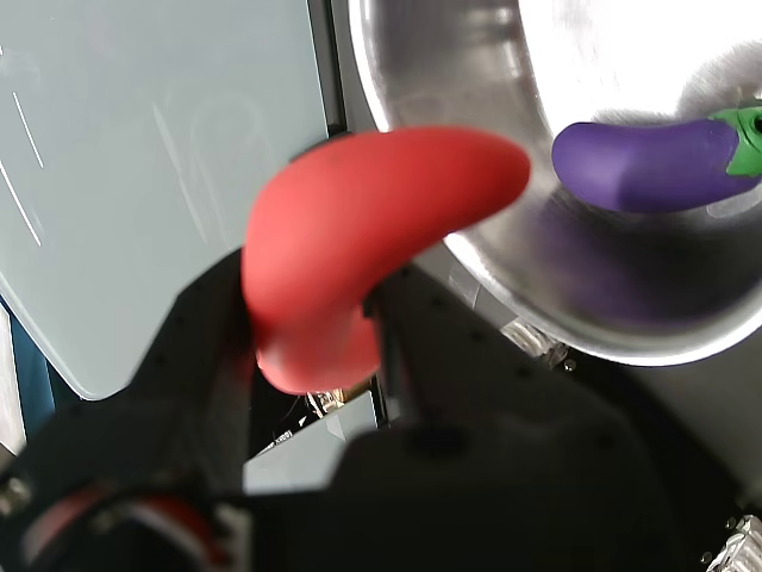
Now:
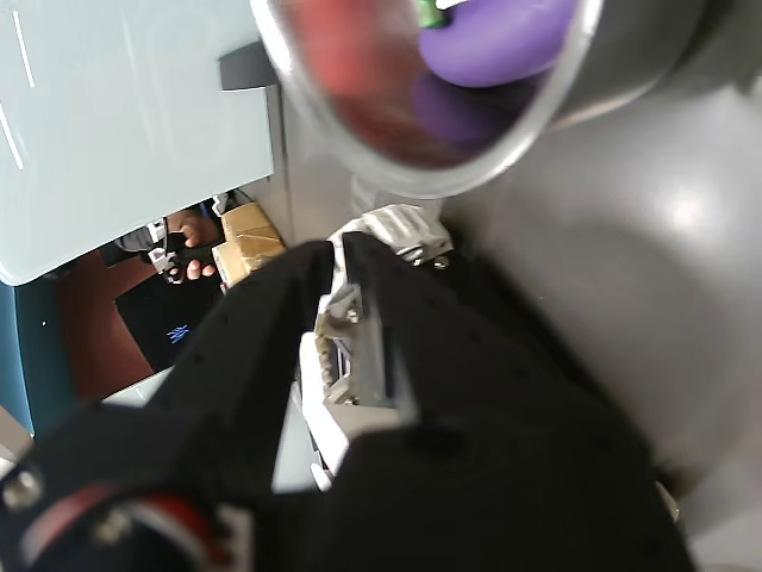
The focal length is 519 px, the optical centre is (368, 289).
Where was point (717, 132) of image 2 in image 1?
out of view
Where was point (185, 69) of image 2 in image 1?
[258, 173]
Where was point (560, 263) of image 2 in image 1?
hidden
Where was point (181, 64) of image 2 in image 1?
[254, 168]
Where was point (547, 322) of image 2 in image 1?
[658, 401]
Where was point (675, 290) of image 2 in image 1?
out of view
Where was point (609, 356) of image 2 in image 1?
[714, 425]
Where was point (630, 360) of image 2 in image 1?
[732, 426]
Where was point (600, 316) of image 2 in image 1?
[708, 395]
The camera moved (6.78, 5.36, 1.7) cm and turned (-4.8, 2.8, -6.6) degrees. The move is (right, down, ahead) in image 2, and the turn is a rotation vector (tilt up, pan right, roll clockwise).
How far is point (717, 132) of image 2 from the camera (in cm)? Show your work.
Match in image 1: out of view, so can't triangulate
Depth by eye ≈ 15.2 cm
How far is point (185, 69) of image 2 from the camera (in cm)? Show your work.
Match in image 1: (258, 173)
Lens distortion: too large to triangulate
Depth by eye ≈ 43.8 cm
